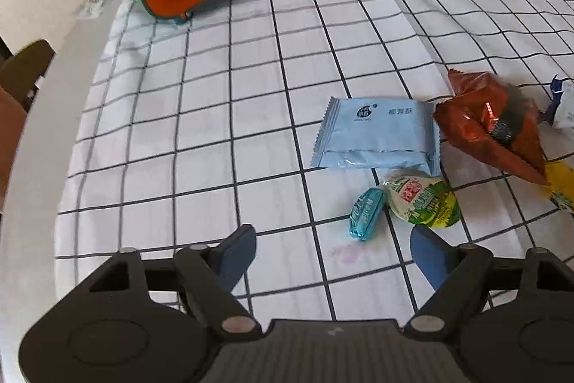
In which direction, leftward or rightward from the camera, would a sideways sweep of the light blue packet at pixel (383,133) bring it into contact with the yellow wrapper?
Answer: rightward
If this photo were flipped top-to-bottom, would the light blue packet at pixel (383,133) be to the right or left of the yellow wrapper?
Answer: left
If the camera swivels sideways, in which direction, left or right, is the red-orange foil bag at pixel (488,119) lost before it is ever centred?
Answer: left
